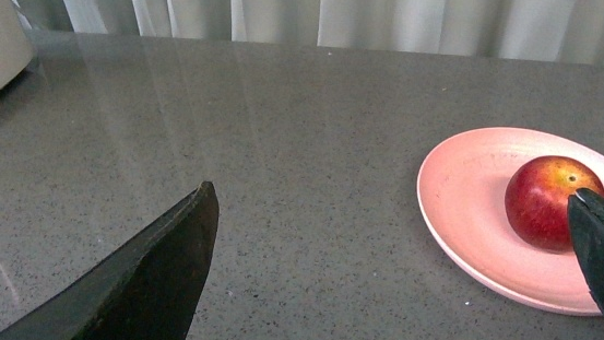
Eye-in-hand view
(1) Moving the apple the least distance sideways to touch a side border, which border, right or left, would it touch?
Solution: Right.
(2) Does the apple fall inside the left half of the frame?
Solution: No.
